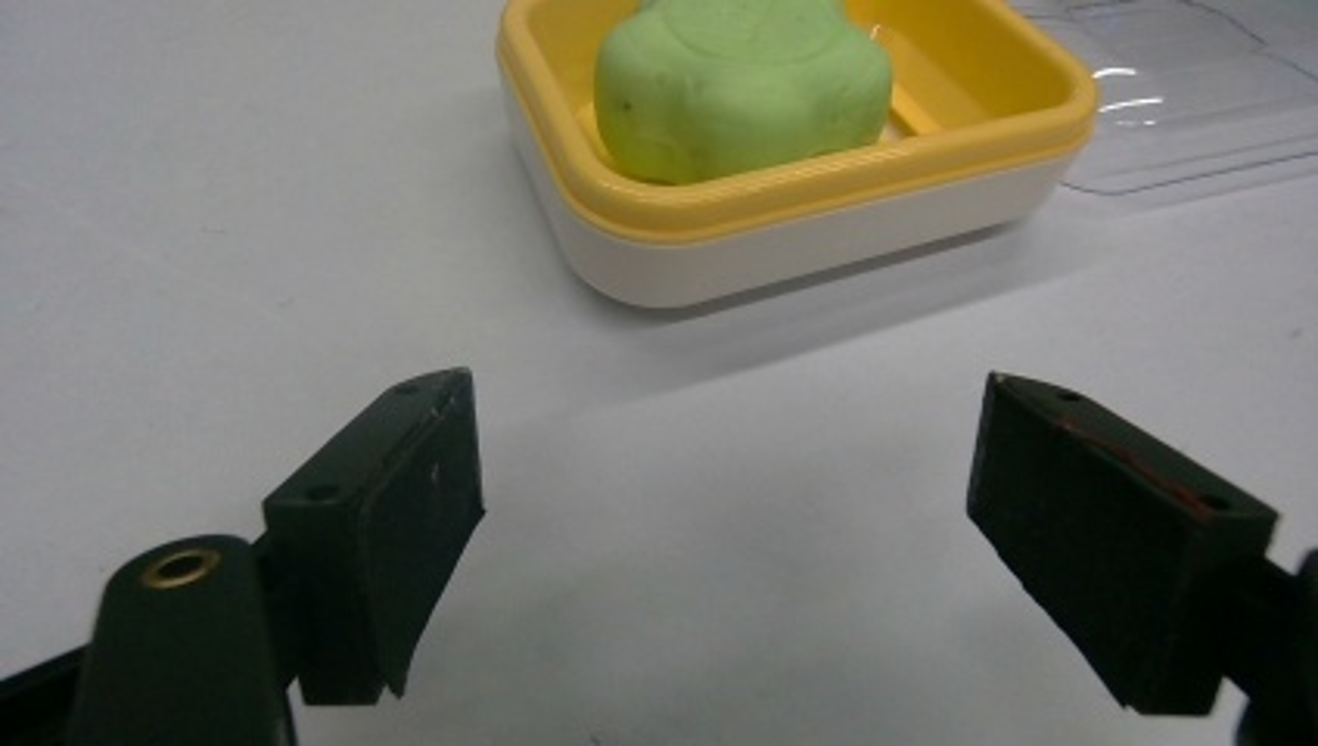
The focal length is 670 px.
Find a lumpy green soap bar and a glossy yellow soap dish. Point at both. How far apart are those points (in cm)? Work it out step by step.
Lumpy green soap bar: at (744, 85), depth: about 13.1 cm
Glossy yellow soap dish: at (669, 247), depth: about 12.9 cm
Offset in the image plane: about 3.6 cm
Depth offset = 13.1 - 12.9 = 0.2 cm
Total distance = sqrt(offset in the image plane^2 + depth offset^2) = sqrt(3.6^2 + 0.2^2) = 3.6 cm
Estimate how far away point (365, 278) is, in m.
0.157
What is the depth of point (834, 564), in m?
0.124
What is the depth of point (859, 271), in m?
0.167
